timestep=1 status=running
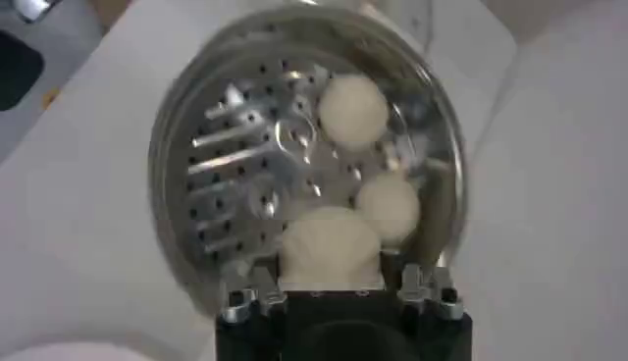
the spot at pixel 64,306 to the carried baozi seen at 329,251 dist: 14.6 in.
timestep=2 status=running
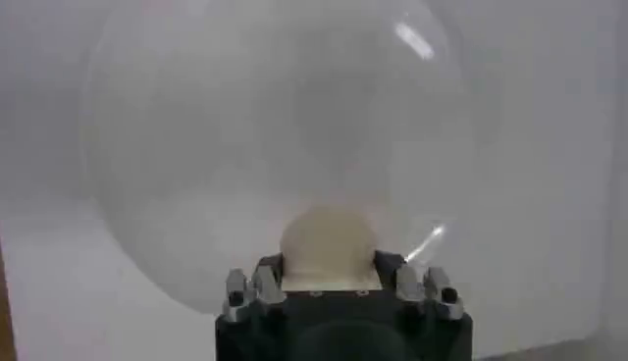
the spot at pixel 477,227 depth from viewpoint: 12.7 in.
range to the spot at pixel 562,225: 13.5 in.
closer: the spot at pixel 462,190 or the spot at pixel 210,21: The spot at pixel 210,21.
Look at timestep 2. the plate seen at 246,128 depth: 10.3 in.
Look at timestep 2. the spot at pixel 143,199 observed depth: 9.9 in.
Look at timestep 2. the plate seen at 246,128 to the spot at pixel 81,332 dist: 8.5 in.
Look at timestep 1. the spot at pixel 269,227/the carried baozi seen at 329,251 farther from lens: The spot at pixel 269,227.
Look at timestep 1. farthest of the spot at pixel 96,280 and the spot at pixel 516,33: The spot at pixel 516,33.
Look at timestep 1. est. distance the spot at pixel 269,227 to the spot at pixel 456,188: 7.7 in.
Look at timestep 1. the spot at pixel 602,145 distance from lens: 16.8 in.
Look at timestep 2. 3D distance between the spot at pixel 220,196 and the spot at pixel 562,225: 14.1 in.
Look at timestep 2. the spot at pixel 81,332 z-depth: 10.2 in.
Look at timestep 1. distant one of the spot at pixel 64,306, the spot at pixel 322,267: The spot at pixel 64,306.
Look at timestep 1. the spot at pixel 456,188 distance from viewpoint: 12.9 in.
